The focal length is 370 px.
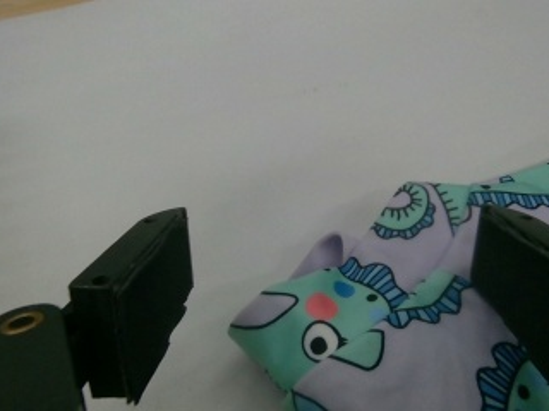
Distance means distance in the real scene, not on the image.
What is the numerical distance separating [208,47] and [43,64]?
101 millimetres

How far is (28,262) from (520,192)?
0.187m

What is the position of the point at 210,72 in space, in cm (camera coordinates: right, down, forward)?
(-3.7, -7.8, 22.1)

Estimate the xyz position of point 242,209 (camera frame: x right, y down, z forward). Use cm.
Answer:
(-1.3, 0.2, 15.8)

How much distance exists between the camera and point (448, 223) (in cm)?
11.5

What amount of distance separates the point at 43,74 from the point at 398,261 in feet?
0.761

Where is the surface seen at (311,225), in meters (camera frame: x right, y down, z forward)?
(0.015, 0.008, 0.151)

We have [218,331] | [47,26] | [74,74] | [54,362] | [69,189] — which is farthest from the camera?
[47,26]

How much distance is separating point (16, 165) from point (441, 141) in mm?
204

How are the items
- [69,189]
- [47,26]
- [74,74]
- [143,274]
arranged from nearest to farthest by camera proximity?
1. [143,274]
2. [69,189]
3. [74,74]
4. [47,26]

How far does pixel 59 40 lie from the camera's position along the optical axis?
25.2cm

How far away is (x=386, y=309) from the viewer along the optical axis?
0.314 ft

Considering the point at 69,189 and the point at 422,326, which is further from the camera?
the point at 69,189

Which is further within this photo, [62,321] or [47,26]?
[47,26]

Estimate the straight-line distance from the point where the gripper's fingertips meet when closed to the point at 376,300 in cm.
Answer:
2.6

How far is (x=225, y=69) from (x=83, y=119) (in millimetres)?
83

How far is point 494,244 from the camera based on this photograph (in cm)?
8.6

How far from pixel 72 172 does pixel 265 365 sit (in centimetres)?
13.7

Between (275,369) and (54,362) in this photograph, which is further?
(275,369)

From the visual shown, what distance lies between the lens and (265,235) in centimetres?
15.0

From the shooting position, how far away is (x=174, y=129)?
0.192 m

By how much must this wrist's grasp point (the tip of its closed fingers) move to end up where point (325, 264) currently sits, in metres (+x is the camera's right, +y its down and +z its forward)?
(0.000, 0.011, 0.001)

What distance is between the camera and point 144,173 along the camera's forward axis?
0.174 metres

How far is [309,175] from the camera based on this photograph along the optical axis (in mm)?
167

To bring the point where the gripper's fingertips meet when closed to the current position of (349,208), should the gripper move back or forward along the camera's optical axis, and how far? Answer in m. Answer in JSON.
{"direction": "forward", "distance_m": 0.043}

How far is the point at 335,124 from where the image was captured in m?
0.187

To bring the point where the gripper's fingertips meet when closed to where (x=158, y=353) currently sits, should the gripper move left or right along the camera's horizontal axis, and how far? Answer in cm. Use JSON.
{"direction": "left", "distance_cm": 4.0}
